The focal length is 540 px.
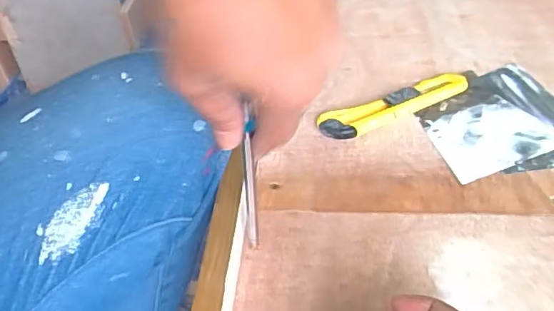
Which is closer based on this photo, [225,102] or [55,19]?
[225,102]

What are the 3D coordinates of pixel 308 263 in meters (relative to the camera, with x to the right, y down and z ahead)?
(0.022, 0.074, 0.367)

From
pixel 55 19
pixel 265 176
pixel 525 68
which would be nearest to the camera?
pixel 265 176

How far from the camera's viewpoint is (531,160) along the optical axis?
42.4cm

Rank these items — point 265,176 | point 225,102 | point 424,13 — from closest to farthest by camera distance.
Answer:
point 225,102
point 265,176
point 424,13

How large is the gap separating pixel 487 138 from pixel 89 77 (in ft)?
1.033

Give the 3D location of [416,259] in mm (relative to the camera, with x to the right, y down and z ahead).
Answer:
(94, 70, 362)

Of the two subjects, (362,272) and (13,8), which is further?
(13,8)

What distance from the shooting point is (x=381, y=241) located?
0.377 meters

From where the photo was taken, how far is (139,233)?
35.4 centimetres

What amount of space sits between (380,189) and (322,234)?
0.062m

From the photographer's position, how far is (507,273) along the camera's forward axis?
0.350 metres

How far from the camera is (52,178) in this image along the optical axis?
1.088ft

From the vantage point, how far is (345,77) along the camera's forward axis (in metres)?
0.529

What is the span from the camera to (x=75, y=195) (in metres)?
0.334

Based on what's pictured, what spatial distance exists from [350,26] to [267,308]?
1.187 ft

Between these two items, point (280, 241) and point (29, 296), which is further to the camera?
point (280, 241)

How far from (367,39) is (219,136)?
33.8cm

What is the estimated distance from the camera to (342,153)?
1.464 feet

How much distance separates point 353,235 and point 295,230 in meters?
0.041

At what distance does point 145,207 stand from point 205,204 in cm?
5.4

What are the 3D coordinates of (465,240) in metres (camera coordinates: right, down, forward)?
(0.130, 0.058, 0.372)

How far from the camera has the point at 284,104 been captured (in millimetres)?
237
